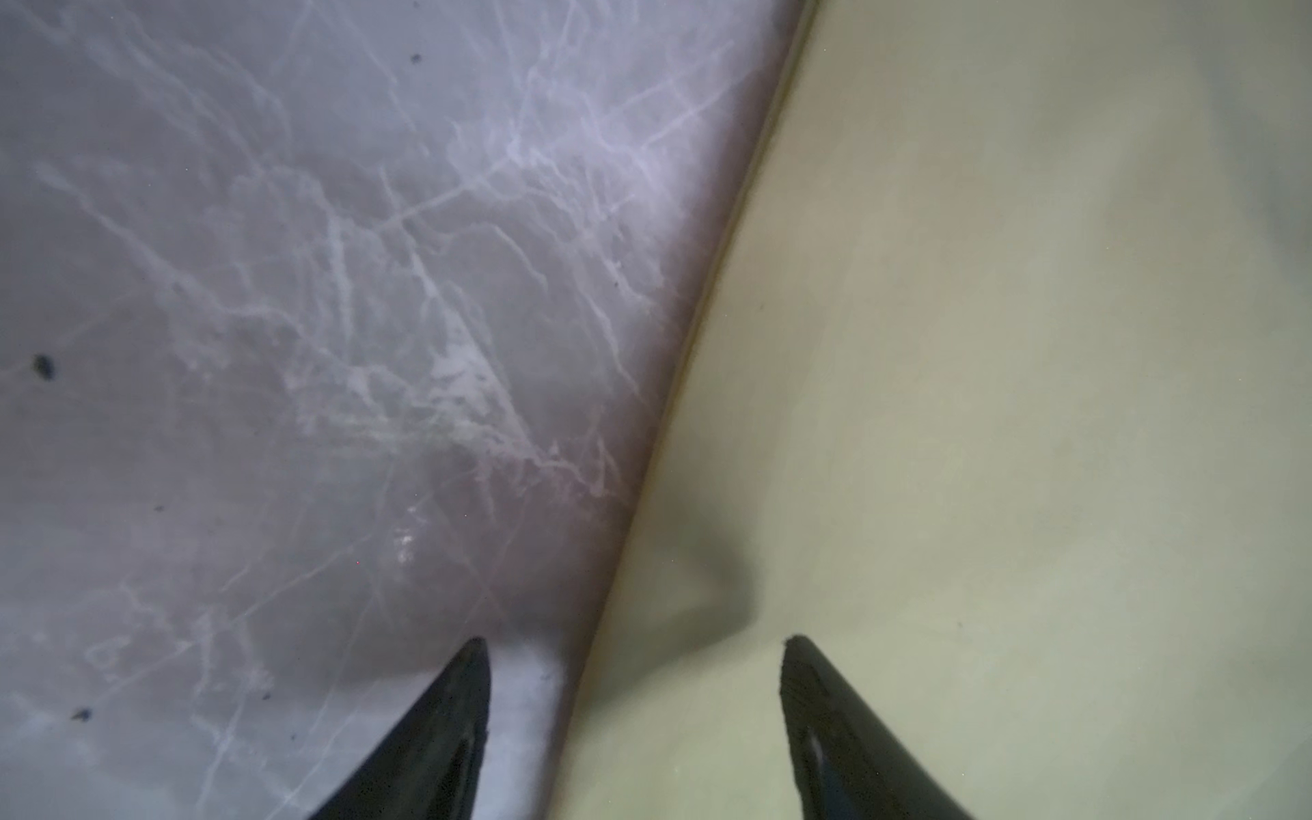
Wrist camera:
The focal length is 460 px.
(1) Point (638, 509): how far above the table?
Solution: 0 mm
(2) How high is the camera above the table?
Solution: 93 mm
